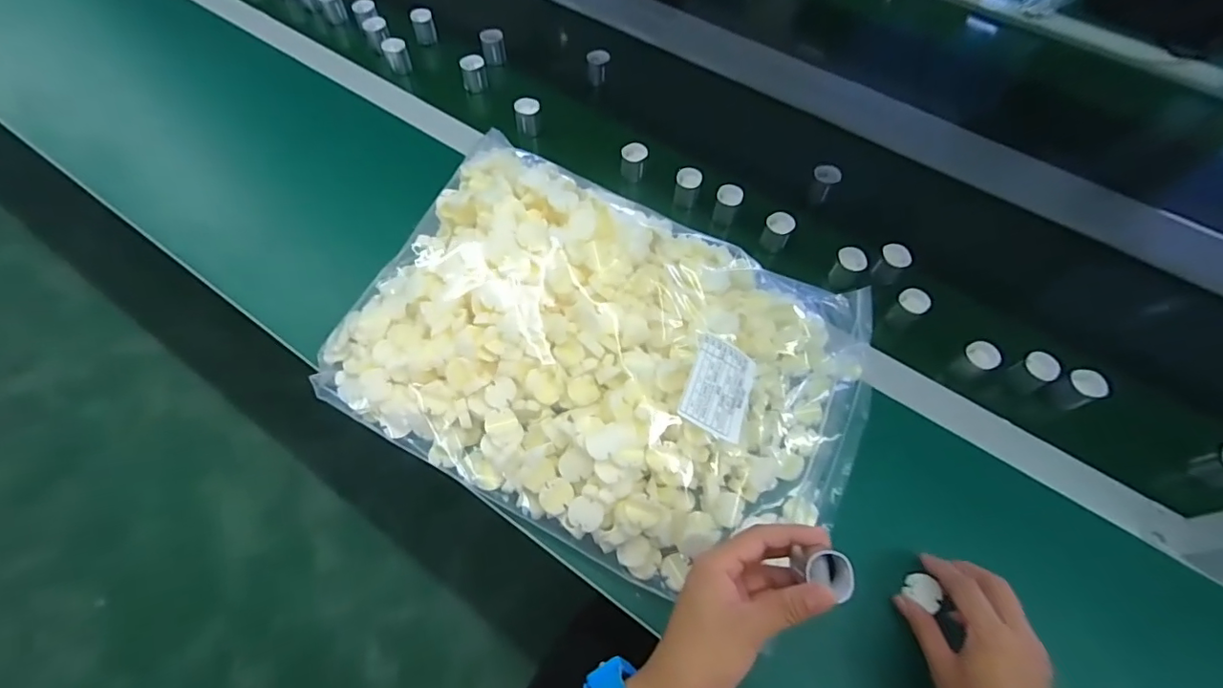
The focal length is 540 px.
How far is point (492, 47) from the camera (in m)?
0.73
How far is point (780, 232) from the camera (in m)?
0.58
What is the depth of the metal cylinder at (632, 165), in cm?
64.2
